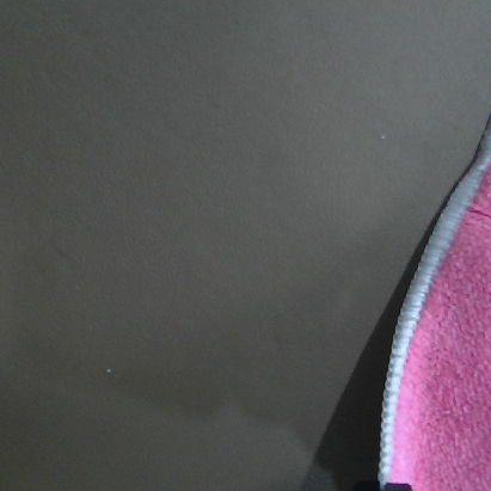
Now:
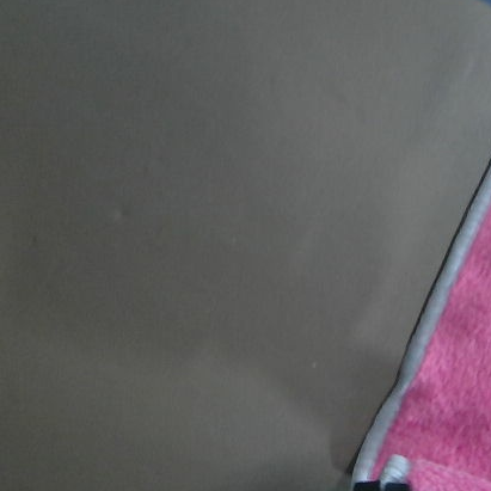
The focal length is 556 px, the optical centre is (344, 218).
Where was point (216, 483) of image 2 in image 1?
[270, 253]
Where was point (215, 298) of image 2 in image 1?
[274, 48]
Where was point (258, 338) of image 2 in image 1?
[321, 97]
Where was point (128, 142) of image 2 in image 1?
out of view
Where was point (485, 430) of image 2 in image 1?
out of view
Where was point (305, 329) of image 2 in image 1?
[374, 90]
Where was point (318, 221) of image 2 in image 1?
out of view
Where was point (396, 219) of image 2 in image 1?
out of view
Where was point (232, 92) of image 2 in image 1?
out of view
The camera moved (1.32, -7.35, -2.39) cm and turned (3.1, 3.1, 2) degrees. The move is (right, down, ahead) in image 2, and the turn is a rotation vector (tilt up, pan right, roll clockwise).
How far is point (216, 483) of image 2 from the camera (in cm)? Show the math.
In image 1: (270, 253)
Lens distortion: small
Corrected for the turn = (270, 253) rotated by (-3.1, -3.1, -2) degrees = (240, 287)
Parallax in y = 287 - 483 = -196 px
Pixels from centre = 287 - 218 = 69 px
Depth = (focal length × move down - pixels from centre × move ahead) / parallax = (556 × (-7.35) - 69 × (-2.39)) / (-196) = (-4086.6 - (-164.91)) / (-196) = -3921.69 / (-196) = 20.0 cm
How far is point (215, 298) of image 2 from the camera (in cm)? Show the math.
In image 1: (274, 48)
Lens distortion: small
Corrected for the turn = (274, 48) rotated by (-3.1, -3.1, -2) degrees = (239, 82)
Parallax in y = 82 - 298 = -216 px
Pixels from centre = 82 - 218 = -136 px
Depth = (focal length × move down - pixels from centre × move ahead) / parallax = (556 × (-7.35) - (-136) × (-2.39)) / (-216) = (-4086.6 - 325.04) / (-216) = -4411.64 / (-216) = 20.4 cm
